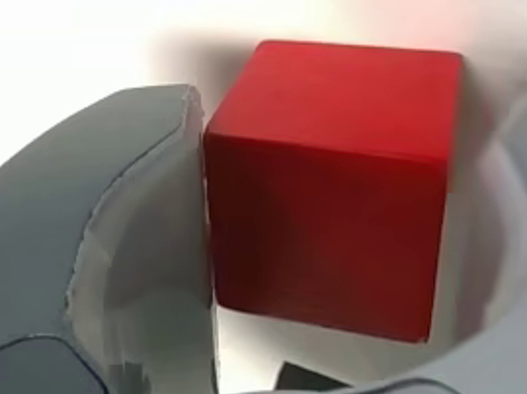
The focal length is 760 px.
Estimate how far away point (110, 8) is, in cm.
16.8
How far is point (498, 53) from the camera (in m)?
0.145
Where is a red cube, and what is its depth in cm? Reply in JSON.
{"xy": [328, 141], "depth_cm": 11.9}
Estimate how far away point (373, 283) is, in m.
0.126
